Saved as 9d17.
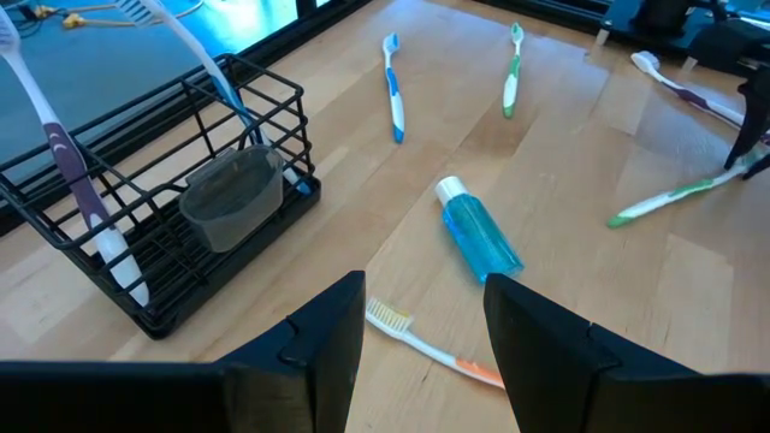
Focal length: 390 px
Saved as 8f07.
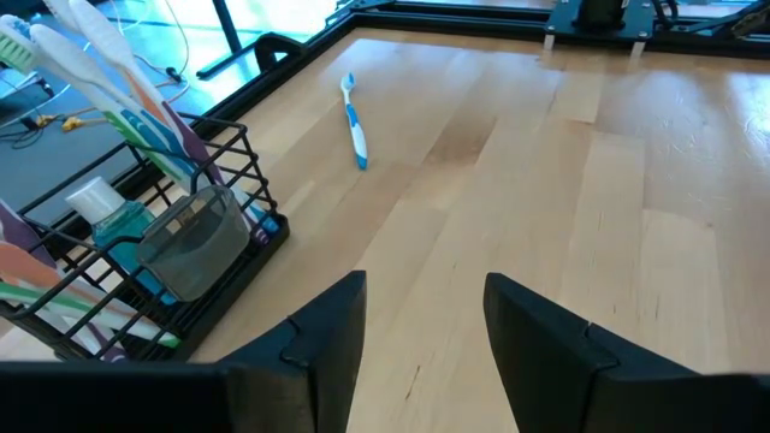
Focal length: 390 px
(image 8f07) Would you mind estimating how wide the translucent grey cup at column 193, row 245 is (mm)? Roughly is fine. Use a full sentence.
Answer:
The real width of the translucent grey cup at column 193, row 245 is roughly 62 mm.
